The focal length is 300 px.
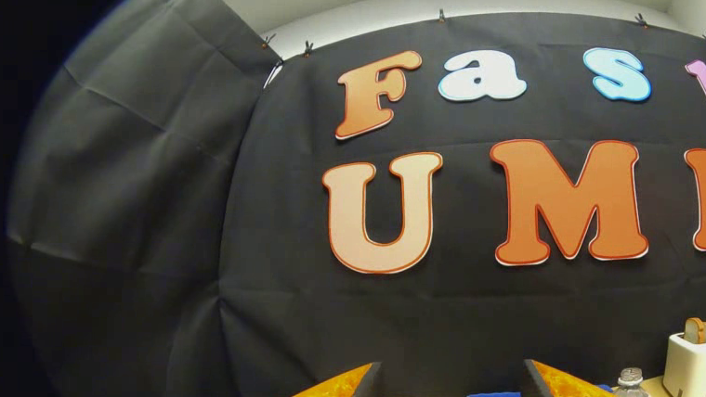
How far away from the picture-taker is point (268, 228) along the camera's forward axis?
777mm

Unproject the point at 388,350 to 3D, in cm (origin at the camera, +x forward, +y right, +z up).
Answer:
(59.1, 6.1, -38.7)

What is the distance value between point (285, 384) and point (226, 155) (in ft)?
2.40

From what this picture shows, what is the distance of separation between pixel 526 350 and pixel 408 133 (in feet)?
2.08

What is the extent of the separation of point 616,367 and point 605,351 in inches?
2.65

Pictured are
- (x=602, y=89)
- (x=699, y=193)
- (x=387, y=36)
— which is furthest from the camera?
(x=387, y=36)

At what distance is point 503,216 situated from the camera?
1.832ft

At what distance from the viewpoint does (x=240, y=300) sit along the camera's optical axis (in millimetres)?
713

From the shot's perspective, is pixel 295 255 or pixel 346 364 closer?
pixel 346 364

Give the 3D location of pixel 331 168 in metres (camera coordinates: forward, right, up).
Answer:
(0.766, -0.059, 0.088)

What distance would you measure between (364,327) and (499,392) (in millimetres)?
362

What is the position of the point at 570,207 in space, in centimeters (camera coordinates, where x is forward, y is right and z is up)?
(48.5, 43.6, -0.7)

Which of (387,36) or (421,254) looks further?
(387,36)

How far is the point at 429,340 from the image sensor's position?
558 mm

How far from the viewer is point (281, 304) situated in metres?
0.71

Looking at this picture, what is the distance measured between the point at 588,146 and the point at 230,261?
0.94m

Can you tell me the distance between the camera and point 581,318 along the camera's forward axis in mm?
423

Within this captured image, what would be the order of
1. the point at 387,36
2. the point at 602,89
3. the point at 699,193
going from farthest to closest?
the point at 387,36 → the point at 602,89 → the point at 699,193

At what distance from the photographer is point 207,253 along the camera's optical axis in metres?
0.72

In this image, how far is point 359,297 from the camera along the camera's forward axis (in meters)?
0.65

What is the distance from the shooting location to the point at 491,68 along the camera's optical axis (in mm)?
666

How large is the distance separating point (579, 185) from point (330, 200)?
0.58 meters
